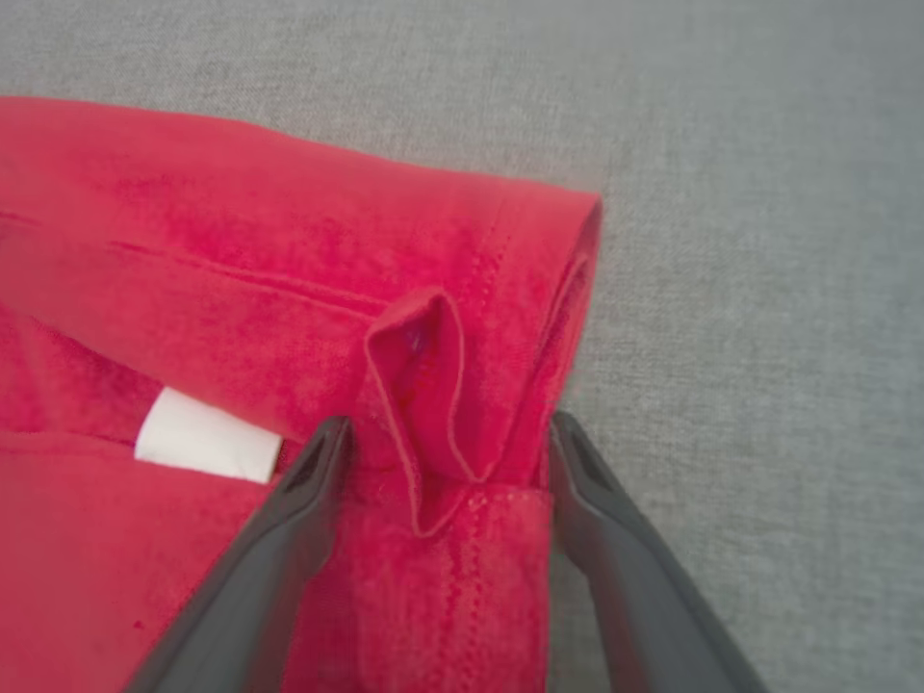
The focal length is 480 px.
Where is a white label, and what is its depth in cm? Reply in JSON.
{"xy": [209, 447], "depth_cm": 9.7}
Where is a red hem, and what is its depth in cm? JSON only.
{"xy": [423, 385], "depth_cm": 9.2}
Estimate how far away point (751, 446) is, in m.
0.088
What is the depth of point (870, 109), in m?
0.101
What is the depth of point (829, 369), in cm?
8.8
